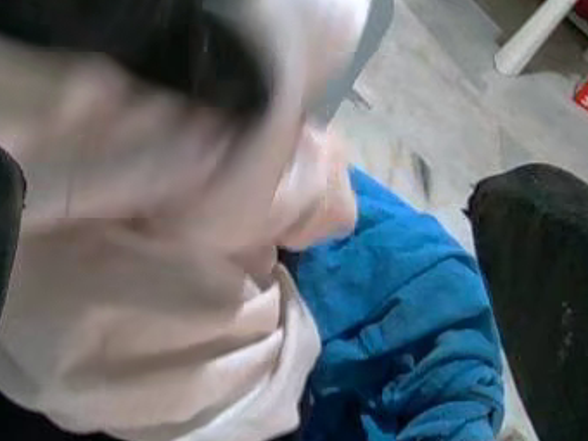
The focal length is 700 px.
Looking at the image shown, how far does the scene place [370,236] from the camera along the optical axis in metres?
0.34

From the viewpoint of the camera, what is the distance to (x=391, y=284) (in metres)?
0.33

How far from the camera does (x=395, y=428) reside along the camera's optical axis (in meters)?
0.33

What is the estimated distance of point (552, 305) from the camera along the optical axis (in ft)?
0.28

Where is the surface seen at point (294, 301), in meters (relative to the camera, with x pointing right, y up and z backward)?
(-0.001, -0.032, -0.283)

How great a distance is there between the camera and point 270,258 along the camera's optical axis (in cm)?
25.6

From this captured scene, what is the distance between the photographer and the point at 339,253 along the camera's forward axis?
338 mm

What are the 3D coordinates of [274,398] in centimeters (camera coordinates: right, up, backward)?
(-0.8, -6.8, -27.7)

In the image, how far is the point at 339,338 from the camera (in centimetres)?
32.7

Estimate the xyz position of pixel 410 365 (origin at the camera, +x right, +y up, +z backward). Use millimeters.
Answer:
(50, -63, -322)

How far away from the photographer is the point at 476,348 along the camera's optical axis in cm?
31.8

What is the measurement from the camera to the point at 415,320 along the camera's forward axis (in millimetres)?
323
